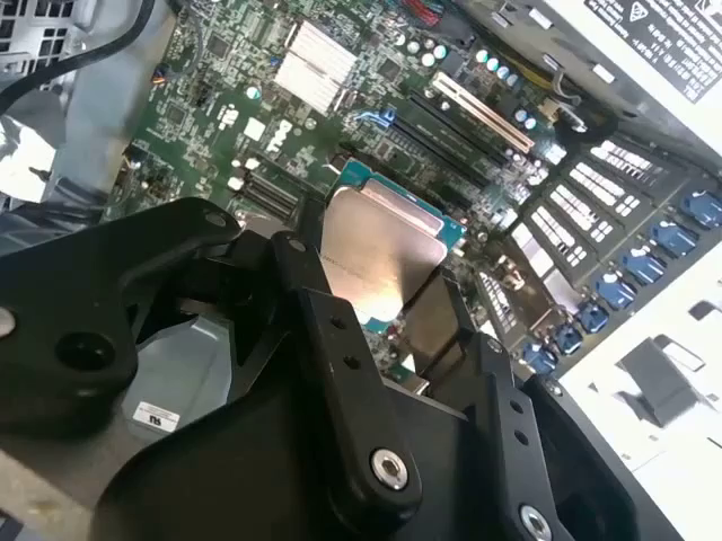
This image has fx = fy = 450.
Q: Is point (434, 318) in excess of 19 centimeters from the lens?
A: no
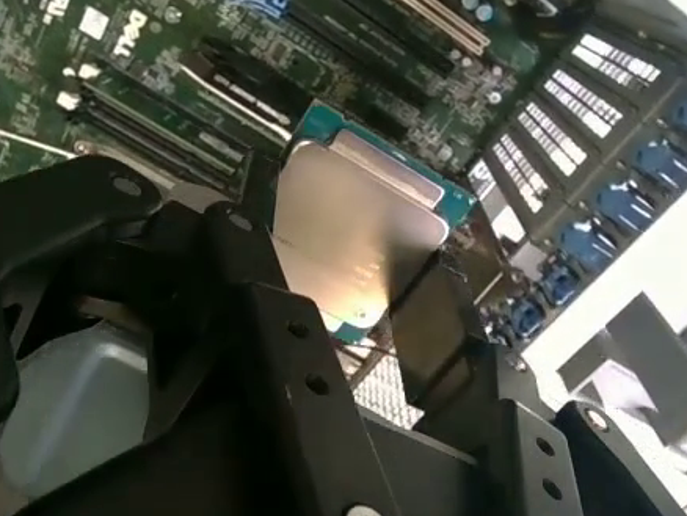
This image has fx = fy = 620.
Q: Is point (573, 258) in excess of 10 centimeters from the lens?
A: yes
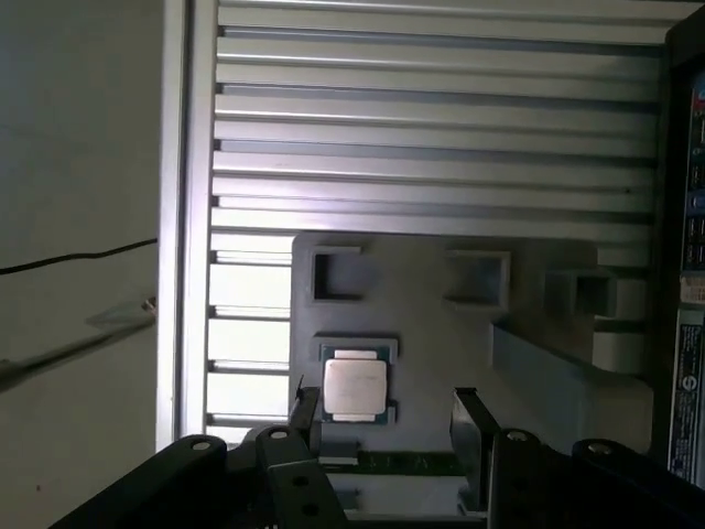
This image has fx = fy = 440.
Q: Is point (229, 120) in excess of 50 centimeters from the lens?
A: no
